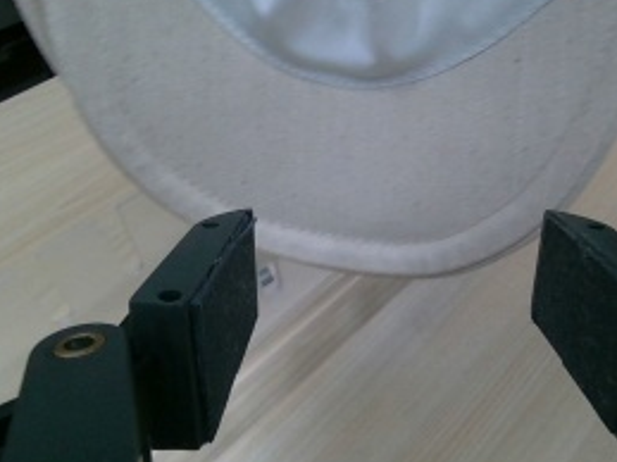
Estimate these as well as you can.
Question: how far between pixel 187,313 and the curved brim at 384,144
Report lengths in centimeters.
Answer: 12.9 cm

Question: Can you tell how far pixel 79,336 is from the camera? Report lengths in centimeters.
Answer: 7.7 cm

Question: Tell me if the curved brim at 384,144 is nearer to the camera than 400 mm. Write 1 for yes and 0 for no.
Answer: 1

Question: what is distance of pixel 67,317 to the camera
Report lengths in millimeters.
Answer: 259 mm

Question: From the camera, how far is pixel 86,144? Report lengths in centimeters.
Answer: 40.4 cm

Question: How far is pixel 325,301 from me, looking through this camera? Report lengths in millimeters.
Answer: 273 mm

